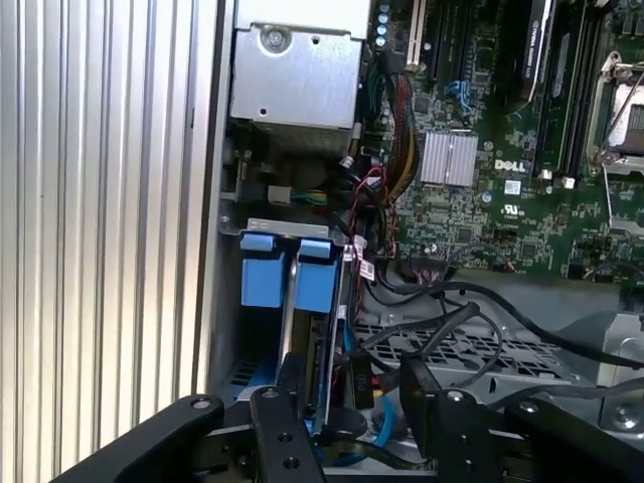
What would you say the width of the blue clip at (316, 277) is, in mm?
about 21mm
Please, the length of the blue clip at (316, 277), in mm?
about 40mm
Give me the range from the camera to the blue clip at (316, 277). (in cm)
about 21.8cm
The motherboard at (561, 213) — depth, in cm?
about 34.4cm
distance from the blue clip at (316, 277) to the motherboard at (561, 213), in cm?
about 25.1cm
